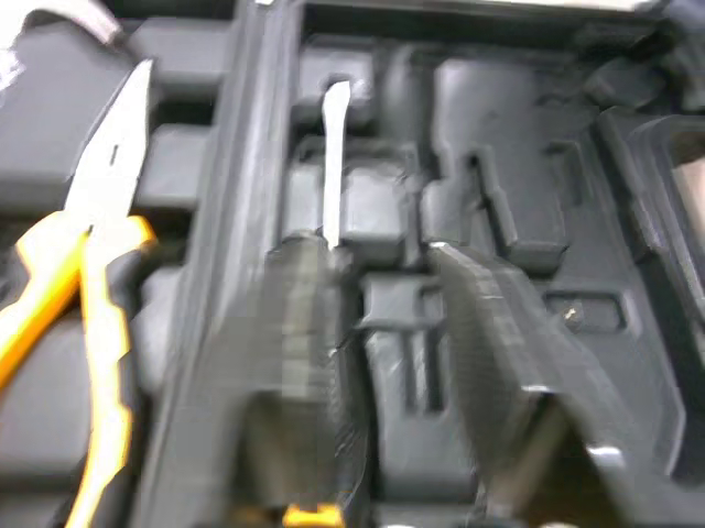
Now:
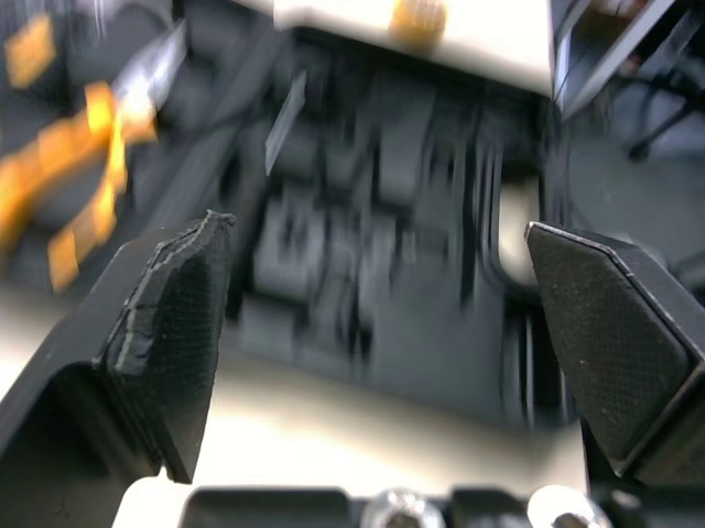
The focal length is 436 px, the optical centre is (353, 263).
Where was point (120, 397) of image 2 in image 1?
on the gripper
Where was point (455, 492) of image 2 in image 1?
on the gripper
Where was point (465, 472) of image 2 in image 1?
out of view
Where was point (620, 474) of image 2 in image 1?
on the gripper
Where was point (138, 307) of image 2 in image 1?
on the gripper
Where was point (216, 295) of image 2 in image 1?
on the gripper
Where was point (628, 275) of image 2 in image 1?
on the gripper
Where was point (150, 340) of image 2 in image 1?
on the gripper
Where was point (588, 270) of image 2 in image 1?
on the gripper
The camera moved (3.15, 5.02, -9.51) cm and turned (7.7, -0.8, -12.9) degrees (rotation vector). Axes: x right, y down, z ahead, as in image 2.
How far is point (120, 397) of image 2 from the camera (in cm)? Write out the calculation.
In image 1: it moves with the camera, so can't triangulate
Depth by eye: about 5.5 cm
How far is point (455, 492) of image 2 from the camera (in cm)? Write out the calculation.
In image 1: it moves with the camera, so can't triangulate
Depth by eye: about 5.7 cm
